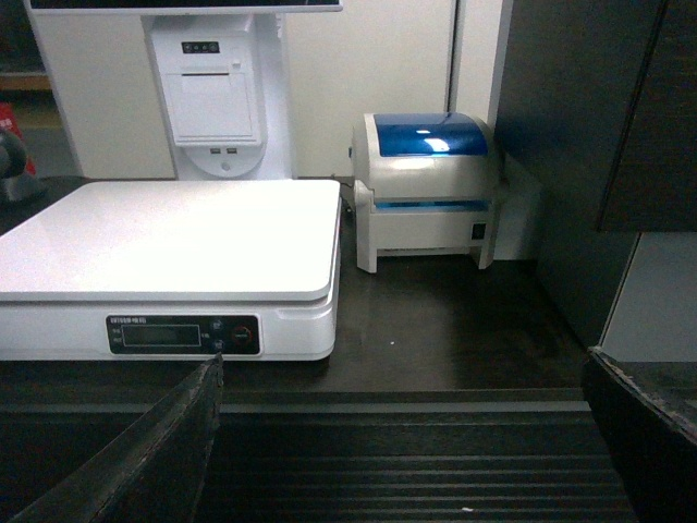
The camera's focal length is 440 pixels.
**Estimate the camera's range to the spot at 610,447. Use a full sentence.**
The picture puts the spot at 610,447 at a depth of 88mm.

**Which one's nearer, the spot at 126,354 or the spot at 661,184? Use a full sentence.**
For the spot at 126,354 versus the spot at 661,184, closer to the camera is the spot at 661,184.

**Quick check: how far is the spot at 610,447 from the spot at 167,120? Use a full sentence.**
distance from the spot at 610,447 to the spot at 167,120 is roughly 652mm

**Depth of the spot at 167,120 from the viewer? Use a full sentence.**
Measured from the camera, the spot at 167,120 is 606mm away.

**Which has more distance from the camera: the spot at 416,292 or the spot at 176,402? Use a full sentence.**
Between the spot at 176,402 and the spot at 416,292, the object deeper in the scene is the spot at 416,292.

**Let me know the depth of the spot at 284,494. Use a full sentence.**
The spot at 284,494 lies at roughly 431mm from the camera.

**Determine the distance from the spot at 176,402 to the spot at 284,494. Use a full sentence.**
The distance separating the spot at 176,402 and the spot at 284,494 is roughly 400mm.

